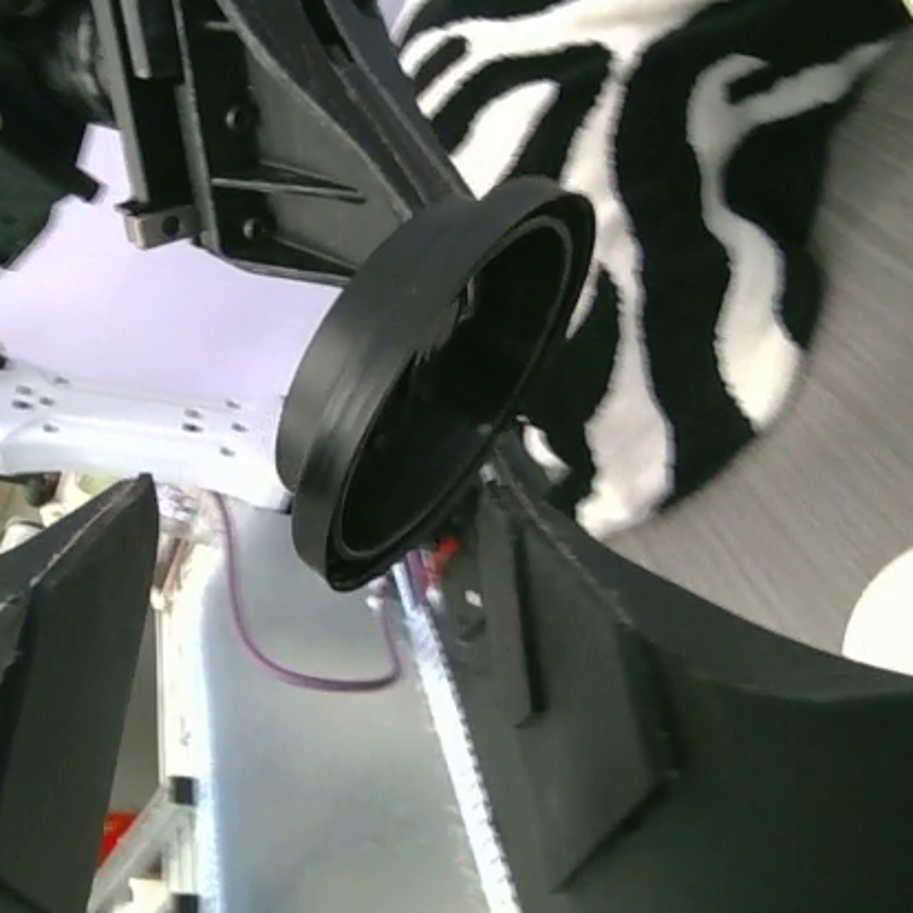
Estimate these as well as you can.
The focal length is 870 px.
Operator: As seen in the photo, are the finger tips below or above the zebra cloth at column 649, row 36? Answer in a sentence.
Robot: In the photo, the finger tips are below the zebra cloth at column 649, row 36.
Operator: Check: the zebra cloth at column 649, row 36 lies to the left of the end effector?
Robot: No.
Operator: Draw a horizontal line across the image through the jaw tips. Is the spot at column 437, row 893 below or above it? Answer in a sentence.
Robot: In the image, the spot at column 437, row 893 is below the jaw tips.
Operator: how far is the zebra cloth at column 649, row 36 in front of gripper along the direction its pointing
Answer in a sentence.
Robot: Along the tool axis, the zebra cloth at column 649, row 36 sits beyond the tool tip by 31.0cm.
